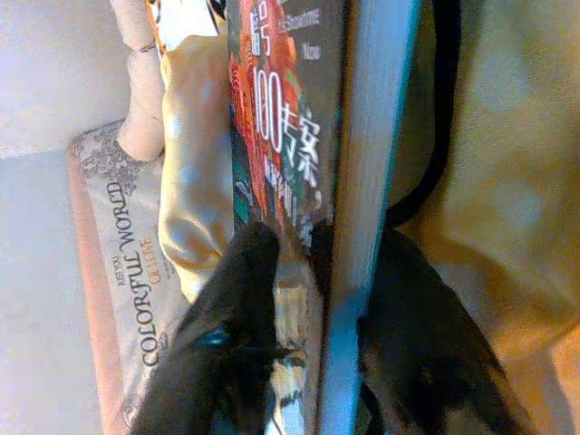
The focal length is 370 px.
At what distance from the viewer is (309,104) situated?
0.067m

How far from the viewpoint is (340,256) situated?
64mm

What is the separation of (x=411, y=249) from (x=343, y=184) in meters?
0.024

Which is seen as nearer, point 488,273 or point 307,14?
point 307,14

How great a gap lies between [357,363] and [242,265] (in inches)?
1.14

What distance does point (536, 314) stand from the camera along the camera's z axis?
0.087 meters

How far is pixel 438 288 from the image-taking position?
0.211 ft

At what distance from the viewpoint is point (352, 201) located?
0.201 feet

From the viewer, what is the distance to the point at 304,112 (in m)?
0.068

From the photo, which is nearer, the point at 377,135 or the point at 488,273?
the point at 377,135

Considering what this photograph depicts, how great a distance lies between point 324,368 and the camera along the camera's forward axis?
0.079m

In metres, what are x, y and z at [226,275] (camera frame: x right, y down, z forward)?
(-0.012, 0.012, 0.071)

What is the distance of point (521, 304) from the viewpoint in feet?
0.290

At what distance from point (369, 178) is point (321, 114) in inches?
0.54

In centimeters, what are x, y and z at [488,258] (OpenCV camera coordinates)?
(5.0, 1.1, 9.2)

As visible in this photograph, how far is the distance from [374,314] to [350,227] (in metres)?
0.016

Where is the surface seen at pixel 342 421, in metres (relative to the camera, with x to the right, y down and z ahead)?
(0.013, 0.049, 0.087)

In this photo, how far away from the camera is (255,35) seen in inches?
4.02

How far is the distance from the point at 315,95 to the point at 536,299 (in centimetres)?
7.1

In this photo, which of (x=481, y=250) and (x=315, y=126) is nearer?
(x=315, y=126)

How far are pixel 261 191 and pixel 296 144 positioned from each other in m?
0.041
